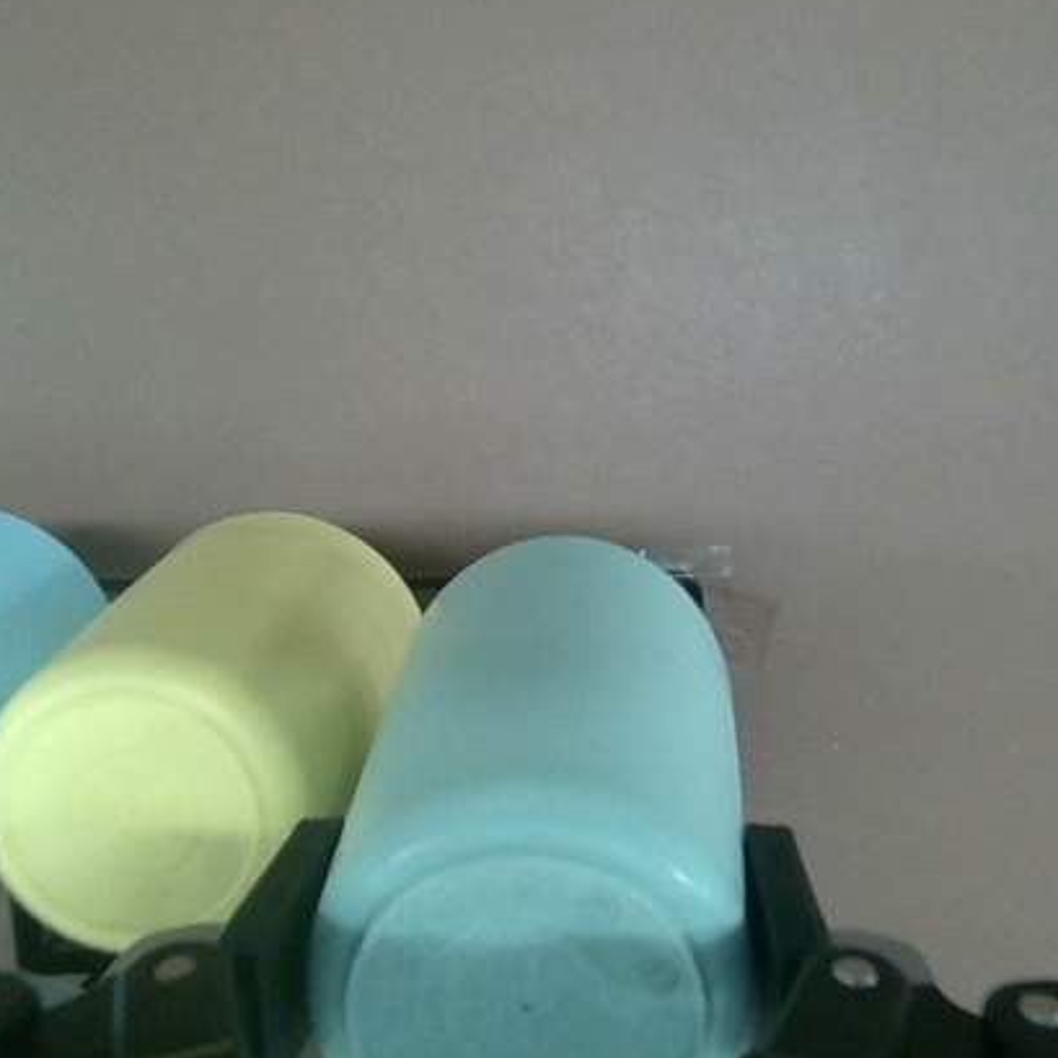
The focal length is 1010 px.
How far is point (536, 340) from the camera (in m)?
0.320
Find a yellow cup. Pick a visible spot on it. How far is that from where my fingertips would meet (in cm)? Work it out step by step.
Where the fingertips would meet: pixel (551, 873), depth ≈ 16.4 cm
Yellow cup: pixel (200, 725), depth ≈ 16.6 cm
Forward = object depth − fingertip depth = 16.6 − 16.4 = 0.2 cm
Right of the fingertips ≈ -5.9 cm
Down from the fingertips ≈ -2.4 cm
Distance = √(forward² + right² + down²) = √(0.2² + (-5.9)² + (-2.4)²) = 6.4 cm
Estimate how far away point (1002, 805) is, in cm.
34.0
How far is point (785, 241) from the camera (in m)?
0.319
